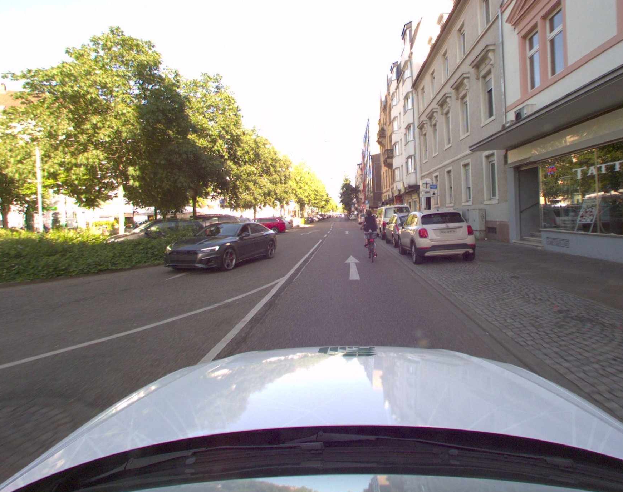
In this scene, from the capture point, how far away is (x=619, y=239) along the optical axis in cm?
749

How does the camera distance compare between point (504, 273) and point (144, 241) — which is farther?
point (144, 241)

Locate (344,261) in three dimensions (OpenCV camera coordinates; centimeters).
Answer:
(111, 47, 1125)

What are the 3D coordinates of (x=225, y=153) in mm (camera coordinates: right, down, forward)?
(-5593, -6074, 22931)

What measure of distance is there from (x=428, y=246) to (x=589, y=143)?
15.7 feet

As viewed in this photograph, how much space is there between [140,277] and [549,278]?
9.62 m

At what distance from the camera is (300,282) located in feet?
26.9

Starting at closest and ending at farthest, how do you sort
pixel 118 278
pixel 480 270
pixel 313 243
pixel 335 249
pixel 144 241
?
pixel 480 270, pixel 118 278, pixel 144 241, pixel 335 249, pixel 313 243

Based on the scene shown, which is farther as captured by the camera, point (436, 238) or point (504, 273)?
point (436, 238)

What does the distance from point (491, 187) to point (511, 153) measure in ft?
10.3

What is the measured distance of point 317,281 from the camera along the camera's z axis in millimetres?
8068

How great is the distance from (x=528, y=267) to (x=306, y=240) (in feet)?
46.3

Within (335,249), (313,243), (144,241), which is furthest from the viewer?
(313,243)

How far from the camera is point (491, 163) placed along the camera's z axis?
48.2 ft

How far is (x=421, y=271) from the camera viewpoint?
348 inches

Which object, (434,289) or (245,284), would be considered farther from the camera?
(245,284)

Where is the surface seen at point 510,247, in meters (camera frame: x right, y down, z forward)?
(6.90, 0.05, 11.46)

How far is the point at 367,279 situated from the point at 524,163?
7.80m

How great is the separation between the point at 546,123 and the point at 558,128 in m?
1.09

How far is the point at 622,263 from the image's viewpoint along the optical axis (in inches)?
286

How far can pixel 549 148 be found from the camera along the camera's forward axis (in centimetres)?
960

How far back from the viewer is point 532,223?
40.3ft

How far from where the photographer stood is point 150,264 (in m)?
11.5
